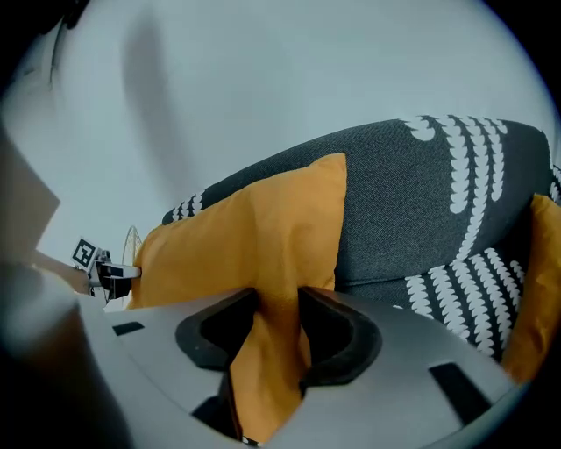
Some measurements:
How far back from the lens is the spot at (384, 116)?
A: 303mm B: 627mm C: 147mm D: 1296mm
Answer:
C: 147mm
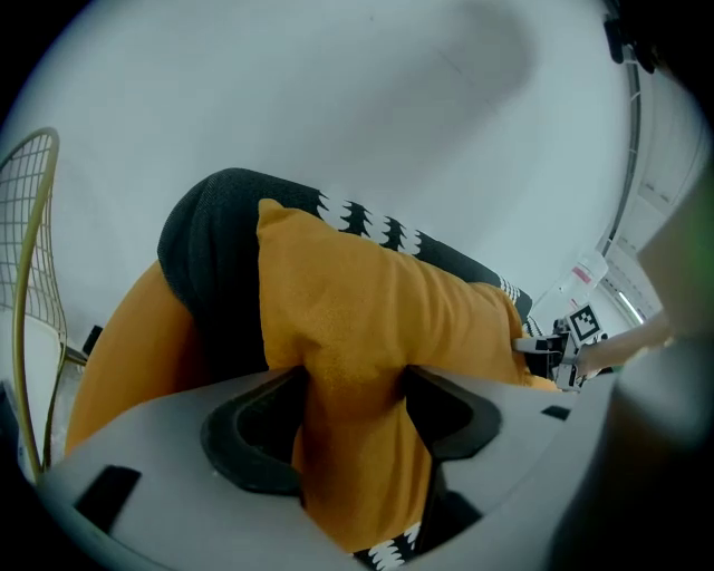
How far back from the lens is the cushion at (368, 325)?
A: 93mm B: 264mm C: 156mm
Answer:
A: 93mm
